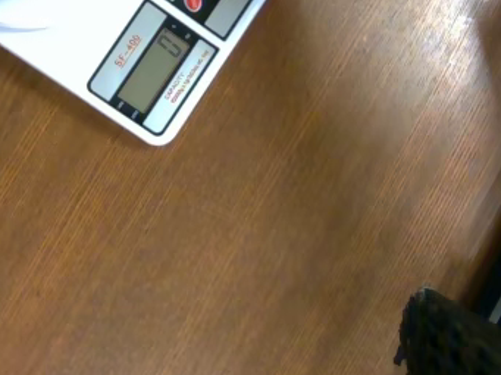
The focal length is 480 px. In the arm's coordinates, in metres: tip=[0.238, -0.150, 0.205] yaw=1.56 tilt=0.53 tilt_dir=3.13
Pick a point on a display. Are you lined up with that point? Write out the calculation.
Display: pixel (159, 62)
Going straight down, the gripper lands at: (184, 217)
Error right in the image ≈ -0.016 m
Error up in the image ≈ 0.098 m
Image right, in the arm's axes = (cos(yaw), sin(yaw)) = (cos(1.56), sin(1.56)) = (0.011, 1.000)
Image up, in the arm's axes = (-sin(yaw), cos(yaw)) = (-1.000, 0.011)
Move = error right × image right + error up × image up = -0.016 × (0.011, 1.000) + 0.098 × (-1.000, 0.011) = (-0.098, -0.015) m
Goal = tip + move = (0.238, -0.150) + (-0.098, -0.015) = (0.140, -0.165) m
Distance to move = √((-0.098)² + (-0.015)²) = 0.099 m
Lined up (within 0.02 m)? 0.099 ≥ 0.02, so no
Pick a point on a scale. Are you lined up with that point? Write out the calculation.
Scale: pixel (130, 30)
Going straight down, the gripper lands at: (184, 217)
Error right in the image ≈ -0.034 m
Error up in the image ≈ 0.117 m
Image right, in the arm's axes = (cos(yaw), sin(yaw)) = (cos(1.56), sin(1.56)) = (0.011, 1.000)
Image up, in the arm's axes = (-sin(yaw), cos(yaw)) = (-1.000, 0.011)
Move = error right × image right + error up × image up = -0.034 × (0.011, 1.000) + 0.117 × (-1.000, 0.011) = (-0.117, -0.033) m
Goal = tip + move = (0.238, -0.150) + (-0.117, -0.033) = (0.121, -0.183) m
Distance to move = √((-0.117)² + (-0.033)²) = 0.122 m
Lined up (within 0.02 m)? 0.122 ≥ 0.02, so no
